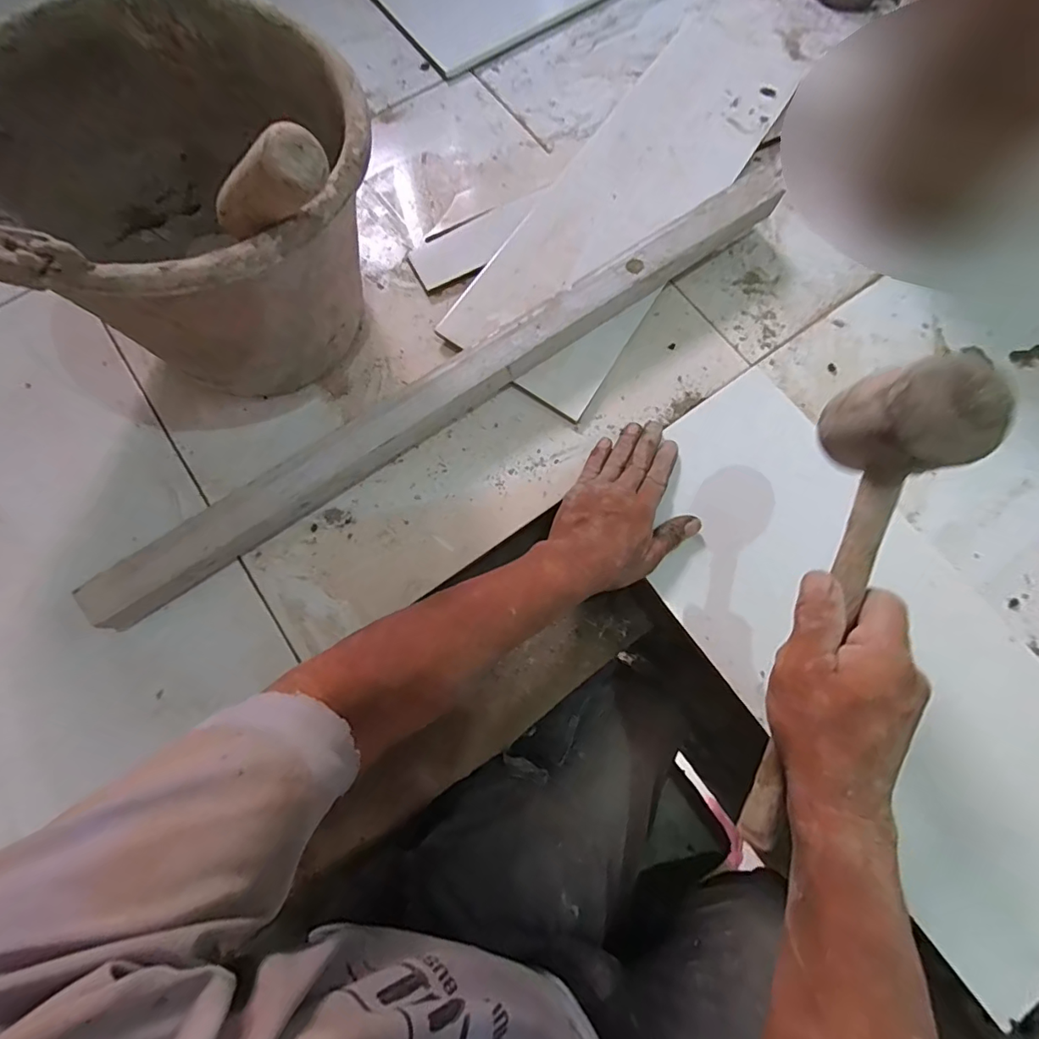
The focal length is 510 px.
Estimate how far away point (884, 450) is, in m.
0.268
